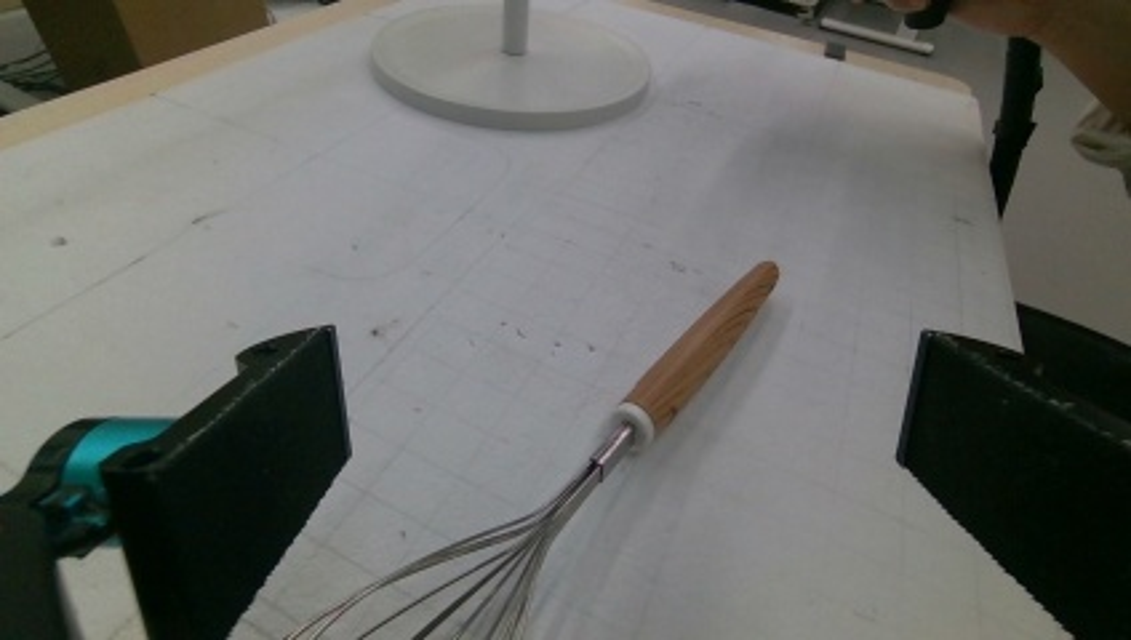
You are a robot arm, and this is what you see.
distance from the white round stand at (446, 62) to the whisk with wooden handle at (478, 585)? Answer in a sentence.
From the white round stand at (446, 62) to the whisk with wooden handle at (478, 585) it is 36.3 centimetres.

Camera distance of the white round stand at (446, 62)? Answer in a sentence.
The camera sees the white round stand at (446, 62) at a depth of 41.4 centimetres.

